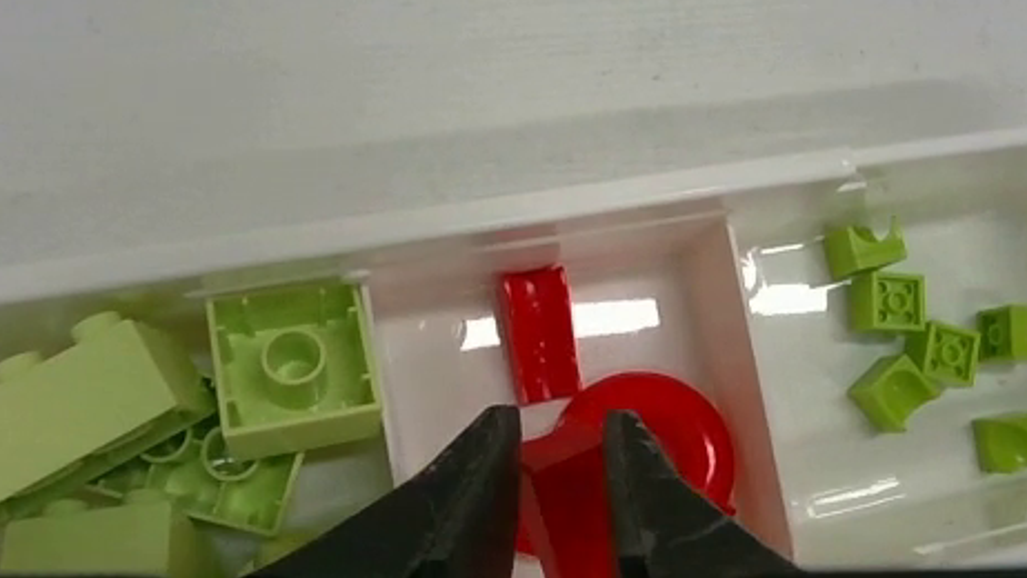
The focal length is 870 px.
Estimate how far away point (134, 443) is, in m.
0.18
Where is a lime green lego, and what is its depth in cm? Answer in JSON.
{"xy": [56, 421], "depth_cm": 15.8}
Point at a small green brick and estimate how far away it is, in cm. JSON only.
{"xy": [885, 299], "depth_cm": 24.3}
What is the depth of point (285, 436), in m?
0.18
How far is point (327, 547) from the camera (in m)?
0.09
